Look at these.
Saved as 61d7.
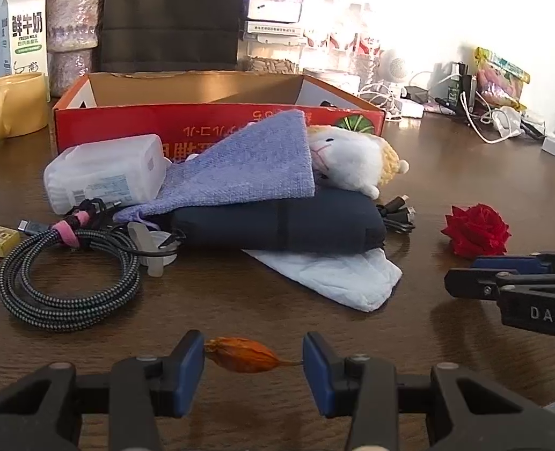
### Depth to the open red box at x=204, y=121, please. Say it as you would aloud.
fourteen inches

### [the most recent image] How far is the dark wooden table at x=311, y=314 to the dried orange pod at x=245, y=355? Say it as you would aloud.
three inches

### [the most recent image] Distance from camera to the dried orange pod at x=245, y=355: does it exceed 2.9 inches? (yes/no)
yes

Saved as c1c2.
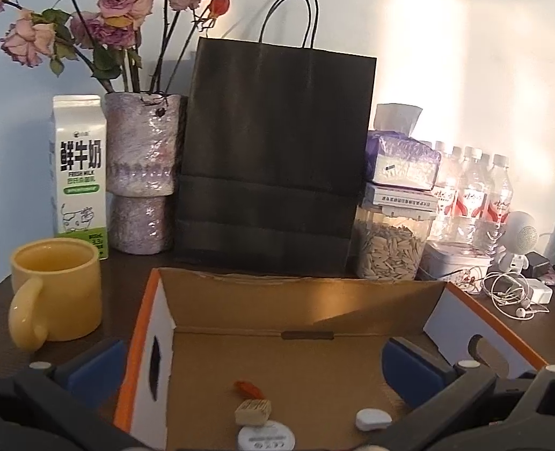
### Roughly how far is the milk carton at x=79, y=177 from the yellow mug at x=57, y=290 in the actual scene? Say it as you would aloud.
nine inches

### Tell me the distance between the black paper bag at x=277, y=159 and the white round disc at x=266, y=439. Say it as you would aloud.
fifteen inches

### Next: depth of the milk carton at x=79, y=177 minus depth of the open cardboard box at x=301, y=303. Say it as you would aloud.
three inches

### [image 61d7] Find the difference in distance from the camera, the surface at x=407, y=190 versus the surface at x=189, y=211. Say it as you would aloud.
six inches

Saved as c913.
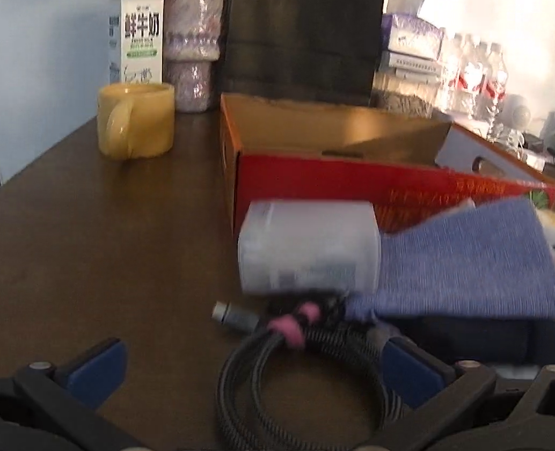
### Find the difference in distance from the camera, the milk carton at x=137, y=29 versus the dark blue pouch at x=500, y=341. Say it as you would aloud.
fourteen inches

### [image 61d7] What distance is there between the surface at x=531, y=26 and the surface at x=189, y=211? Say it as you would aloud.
forty-six inches

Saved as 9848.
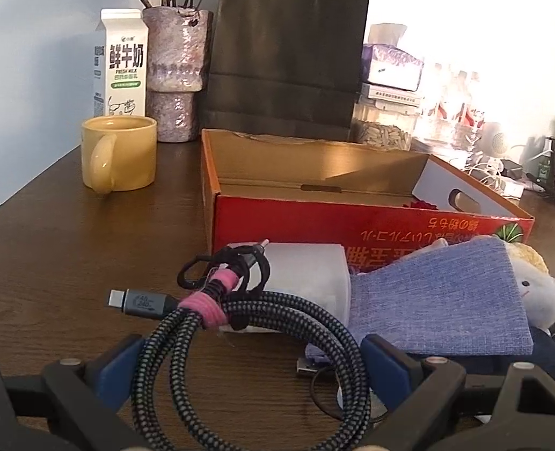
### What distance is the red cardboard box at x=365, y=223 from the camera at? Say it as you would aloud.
twelve inches

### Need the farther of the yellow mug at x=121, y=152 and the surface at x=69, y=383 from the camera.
the yellow mug at x=121, y=152

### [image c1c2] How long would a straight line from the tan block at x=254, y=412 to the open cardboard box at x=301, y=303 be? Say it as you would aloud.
six inches

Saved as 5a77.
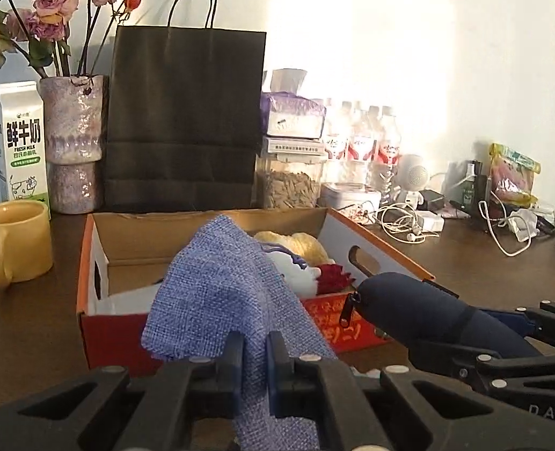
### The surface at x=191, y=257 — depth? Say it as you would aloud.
seven inches

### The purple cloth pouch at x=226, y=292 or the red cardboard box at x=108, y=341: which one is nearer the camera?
the purple cloth pouch

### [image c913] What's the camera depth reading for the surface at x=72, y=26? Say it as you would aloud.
twenty-seven inches

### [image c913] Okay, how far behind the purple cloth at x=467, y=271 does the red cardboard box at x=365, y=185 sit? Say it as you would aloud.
three inches

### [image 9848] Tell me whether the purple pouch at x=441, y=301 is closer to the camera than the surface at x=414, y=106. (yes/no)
yes

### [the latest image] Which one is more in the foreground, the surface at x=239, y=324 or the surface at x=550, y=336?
the surface at x=239, y=324

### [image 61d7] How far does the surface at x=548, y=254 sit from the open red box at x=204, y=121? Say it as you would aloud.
twelve inches

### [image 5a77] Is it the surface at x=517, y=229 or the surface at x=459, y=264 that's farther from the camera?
the surface at x=517, y=229

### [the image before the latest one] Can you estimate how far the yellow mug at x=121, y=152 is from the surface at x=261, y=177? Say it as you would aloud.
seven inches

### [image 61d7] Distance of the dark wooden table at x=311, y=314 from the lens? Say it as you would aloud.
nine inches

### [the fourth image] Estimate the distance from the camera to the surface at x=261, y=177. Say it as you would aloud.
twenty inches

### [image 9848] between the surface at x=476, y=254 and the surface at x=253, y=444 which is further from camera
the surface at x=476, y=254

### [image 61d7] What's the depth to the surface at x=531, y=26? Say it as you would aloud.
thirty-four inches

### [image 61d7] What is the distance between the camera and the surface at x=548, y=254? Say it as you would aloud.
nine inches

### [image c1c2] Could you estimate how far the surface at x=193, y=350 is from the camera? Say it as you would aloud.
fourteen inches

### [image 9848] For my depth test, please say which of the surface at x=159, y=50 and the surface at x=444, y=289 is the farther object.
the surface at x=159, y=50

